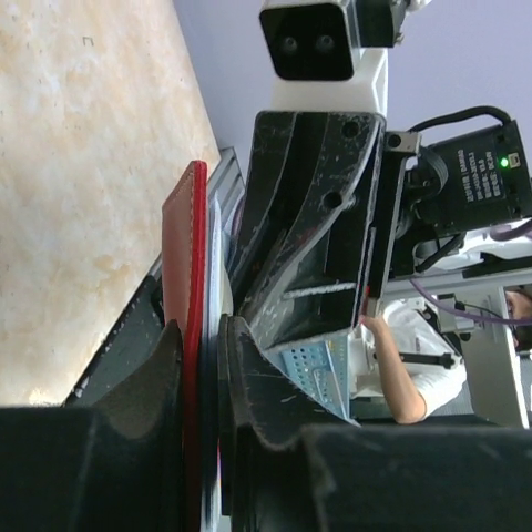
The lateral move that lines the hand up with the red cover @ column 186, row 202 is 0.6 centimeters left.
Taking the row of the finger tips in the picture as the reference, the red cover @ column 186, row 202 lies above it.
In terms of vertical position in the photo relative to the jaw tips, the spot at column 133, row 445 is further down.
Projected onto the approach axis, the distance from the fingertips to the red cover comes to 1.1 centimeters.
